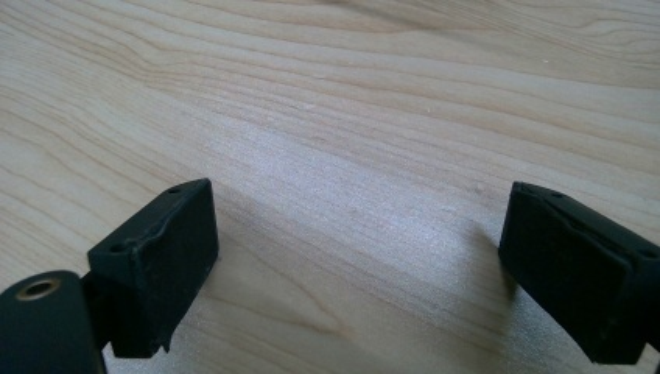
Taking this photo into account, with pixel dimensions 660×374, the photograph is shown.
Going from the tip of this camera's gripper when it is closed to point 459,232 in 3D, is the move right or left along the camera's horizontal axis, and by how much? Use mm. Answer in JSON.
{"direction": "right", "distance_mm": 32}

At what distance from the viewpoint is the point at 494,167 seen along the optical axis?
11.4 cm

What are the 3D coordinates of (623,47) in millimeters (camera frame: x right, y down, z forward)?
(121, -58, 138)

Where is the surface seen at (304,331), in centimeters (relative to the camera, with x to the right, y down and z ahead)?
(-0.7, 3.9, 9.2)

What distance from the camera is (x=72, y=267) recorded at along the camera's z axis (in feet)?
0.33

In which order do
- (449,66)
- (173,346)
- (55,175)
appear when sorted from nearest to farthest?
(173,346), (55,175), (449,66)

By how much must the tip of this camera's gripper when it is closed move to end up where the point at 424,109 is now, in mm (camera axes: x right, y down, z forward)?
(26, -37, 12)

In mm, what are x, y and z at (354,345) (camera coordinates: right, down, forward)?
(7, 42, 91)

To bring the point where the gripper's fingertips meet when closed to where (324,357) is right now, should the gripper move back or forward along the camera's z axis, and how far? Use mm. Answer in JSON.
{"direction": "back", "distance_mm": 23}

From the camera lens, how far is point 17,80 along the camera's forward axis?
0.430ft

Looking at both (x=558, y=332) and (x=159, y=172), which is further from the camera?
(x=159, y=172)

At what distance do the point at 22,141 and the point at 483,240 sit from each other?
16.0cm

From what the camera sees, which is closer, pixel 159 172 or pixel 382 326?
pixel 382 326

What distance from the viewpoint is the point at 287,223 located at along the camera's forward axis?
0.11 meters

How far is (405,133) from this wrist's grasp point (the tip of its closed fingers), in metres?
0.03

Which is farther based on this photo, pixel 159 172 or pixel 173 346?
pixel 159 172

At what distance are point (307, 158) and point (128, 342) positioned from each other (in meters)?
0.07

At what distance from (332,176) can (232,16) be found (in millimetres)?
90

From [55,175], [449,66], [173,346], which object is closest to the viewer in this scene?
[173,346]

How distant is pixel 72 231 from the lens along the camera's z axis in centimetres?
10.4

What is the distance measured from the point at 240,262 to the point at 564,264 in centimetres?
8.1

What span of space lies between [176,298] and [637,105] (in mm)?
166

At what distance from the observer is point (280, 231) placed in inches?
4.11

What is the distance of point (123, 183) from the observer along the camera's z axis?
112mm

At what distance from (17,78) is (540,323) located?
0.20 metres

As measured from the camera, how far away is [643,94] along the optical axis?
12.7 cm

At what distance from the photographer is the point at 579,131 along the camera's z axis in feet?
0.39
